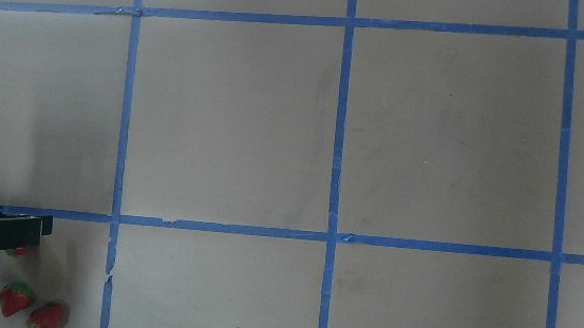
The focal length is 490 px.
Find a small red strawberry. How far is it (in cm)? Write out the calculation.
Pixel: (15, 294)
Endpoints: (8, 285), (21, 310)
Size in pixels = √((21 − 8)² + (310 − 285)²) = 28 px
Actual size ≈ 3.0 cm
Distance = focal length × actual size ÷ size in pixels = 490 × 3.0 ÷ 28 = 52.5 cm
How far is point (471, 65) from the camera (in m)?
0.528
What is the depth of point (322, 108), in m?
0.539
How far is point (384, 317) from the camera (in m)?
0.531
